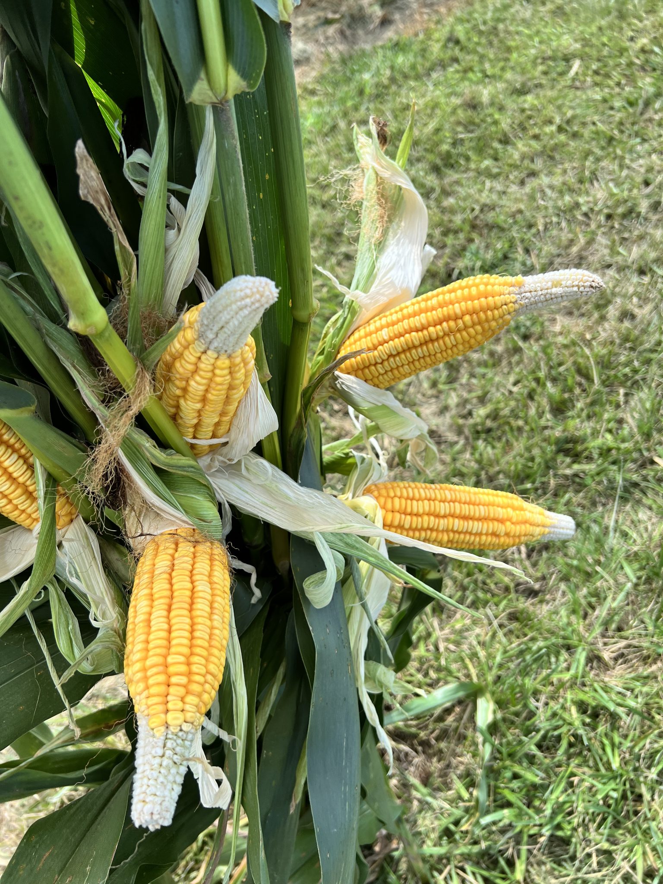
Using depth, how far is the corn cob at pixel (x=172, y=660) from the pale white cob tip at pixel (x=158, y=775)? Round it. Close to 6 cm.
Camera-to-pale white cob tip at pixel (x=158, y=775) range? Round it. It's about 52 cm away.
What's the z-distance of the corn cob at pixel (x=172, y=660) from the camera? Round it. 54 cm, roughly.
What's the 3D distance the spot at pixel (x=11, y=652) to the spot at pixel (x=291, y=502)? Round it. Looks like 24 cm.
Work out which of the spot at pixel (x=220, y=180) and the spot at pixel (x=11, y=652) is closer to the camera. It looks like the spot at pixel (x=220, y=180) is nearer.
